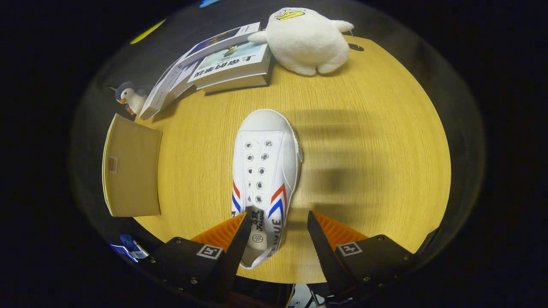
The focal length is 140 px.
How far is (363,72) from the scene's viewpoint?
19.8cm

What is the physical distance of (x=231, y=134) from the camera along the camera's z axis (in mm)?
239

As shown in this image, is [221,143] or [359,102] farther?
[221,143]

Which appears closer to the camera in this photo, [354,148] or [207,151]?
[354,148]

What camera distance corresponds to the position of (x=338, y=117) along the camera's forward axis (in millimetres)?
200

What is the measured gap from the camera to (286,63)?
206 mm

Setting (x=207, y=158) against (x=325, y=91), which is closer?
(x=325, y=91)

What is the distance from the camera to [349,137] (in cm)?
19.2

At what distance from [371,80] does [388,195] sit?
0.825ft

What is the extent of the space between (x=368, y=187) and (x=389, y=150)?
7.7 centimetres

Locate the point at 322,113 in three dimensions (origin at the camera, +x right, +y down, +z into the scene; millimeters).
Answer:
(70, -85, 207)

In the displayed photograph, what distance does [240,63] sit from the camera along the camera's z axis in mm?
178

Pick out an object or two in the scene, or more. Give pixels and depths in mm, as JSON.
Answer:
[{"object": "shoe", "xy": [263, 171], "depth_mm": 154}]

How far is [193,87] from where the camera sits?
0.300 m

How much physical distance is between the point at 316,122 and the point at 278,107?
0.231 ft

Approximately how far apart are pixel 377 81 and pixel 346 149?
19.7cm

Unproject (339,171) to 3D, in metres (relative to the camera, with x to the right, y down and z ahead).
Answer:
(0.087, 0.019, 0.189)

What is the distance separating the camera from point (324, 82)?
0.700ft
